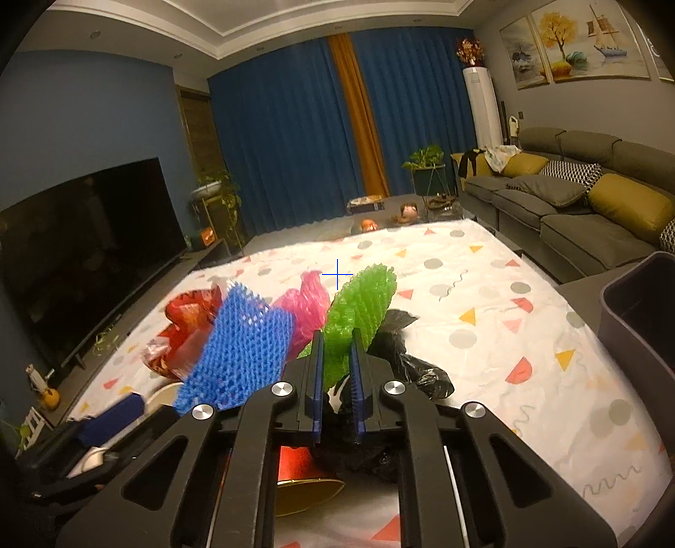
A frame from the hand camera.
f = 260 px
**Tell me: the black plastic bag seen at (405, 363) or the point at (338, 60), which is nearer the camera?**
black plastic bag seen at (405, 363)

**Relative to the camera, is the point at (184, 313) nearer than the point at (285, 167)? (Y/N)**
Y

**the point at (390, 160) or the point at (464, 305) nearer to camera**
point at (464, 305)

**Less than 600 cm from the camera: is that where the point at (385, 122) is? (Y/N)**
Y

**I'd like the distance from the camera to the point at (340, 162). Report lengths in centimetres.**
298

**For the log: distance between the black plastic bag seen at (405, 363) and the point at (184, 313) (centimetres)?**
22

